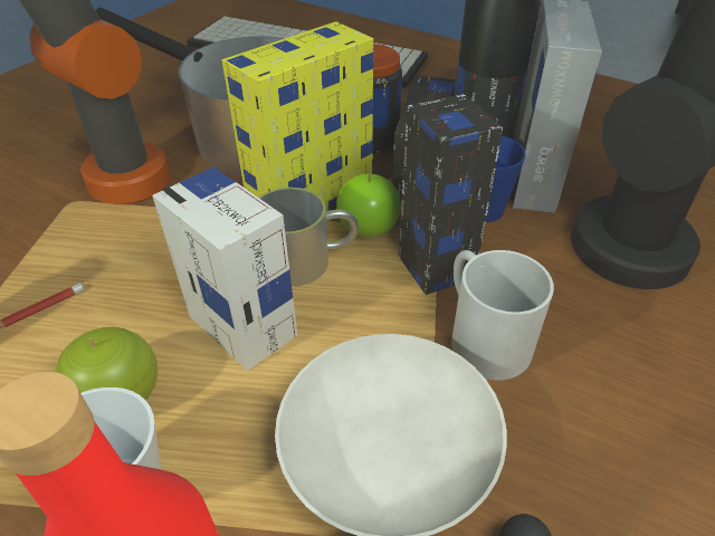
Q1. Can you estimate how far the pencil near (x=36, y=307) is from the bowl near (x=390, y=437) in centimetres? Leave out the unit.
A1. 39.7

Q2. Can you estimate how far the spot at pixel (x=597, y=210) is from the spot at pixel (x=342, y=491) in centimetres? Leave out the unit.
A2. 45.8

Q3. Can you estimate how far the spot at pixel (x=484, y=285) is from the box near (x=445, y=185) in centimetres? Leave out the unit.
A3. 11.3

